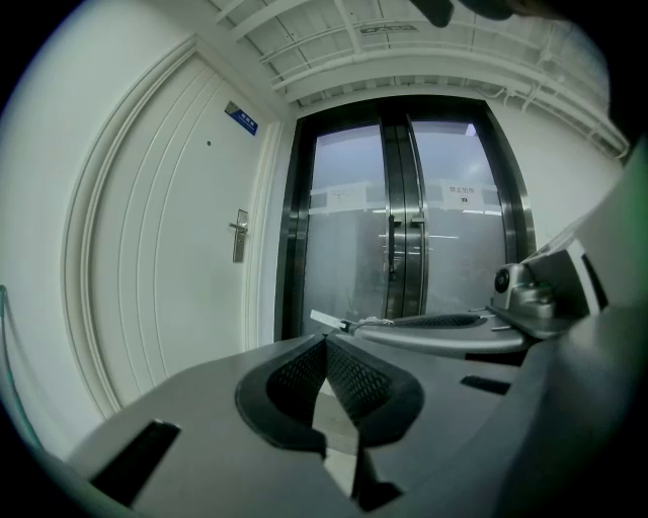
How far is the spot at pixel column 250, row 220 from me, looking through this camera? 946 mm
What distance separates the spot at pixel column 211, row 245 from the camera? 718 mm
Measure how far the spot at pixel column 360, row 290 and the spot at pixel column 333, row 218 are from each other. 600 mm
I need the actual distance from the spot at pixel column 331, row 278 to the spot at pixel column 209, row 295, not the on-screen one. 821 mm
